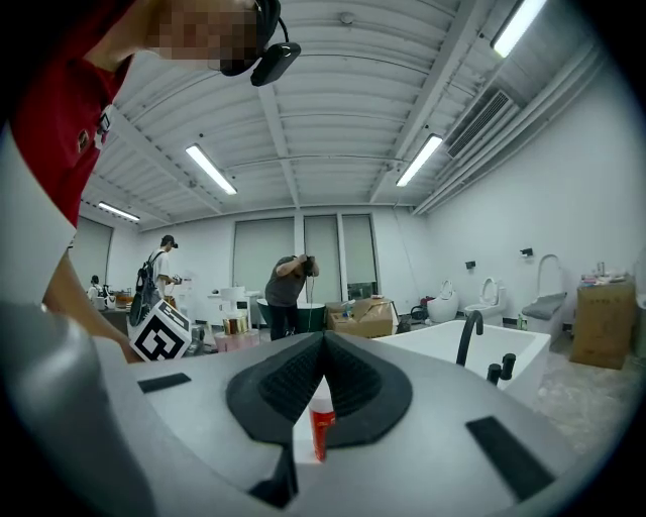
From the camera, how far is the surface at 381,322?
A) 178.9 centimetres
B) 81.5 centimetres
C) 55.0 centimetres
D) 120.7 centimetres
A
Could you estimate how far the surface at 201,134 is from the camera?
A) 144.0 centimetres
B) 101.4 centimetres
A
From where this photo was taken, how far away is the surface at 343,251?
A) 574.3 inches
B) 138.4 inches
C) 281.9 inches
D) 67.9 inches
B
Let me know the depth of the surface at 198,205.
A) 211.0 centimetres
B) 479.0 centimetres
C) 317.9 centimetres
C
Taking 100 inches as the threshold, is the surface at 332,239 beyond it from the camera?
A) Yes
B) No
A
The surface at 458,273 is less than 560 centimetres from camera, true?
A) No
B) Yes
B
